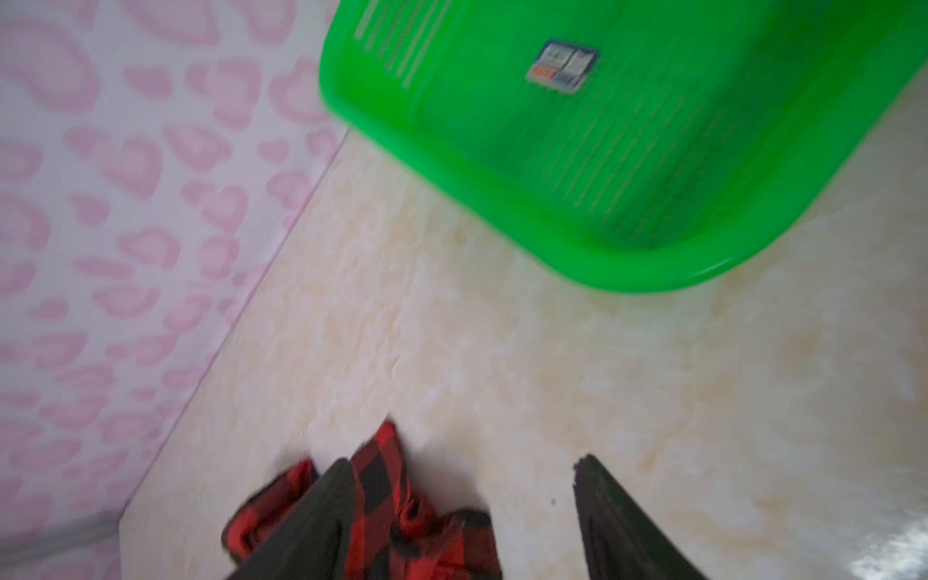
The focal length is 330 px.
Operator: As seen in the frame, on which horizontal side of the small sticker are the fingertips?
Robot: left
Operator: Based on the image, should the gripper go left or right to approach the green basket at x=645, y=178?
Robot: right
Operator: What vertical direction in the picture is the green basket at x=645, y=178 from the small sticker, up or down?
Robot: down
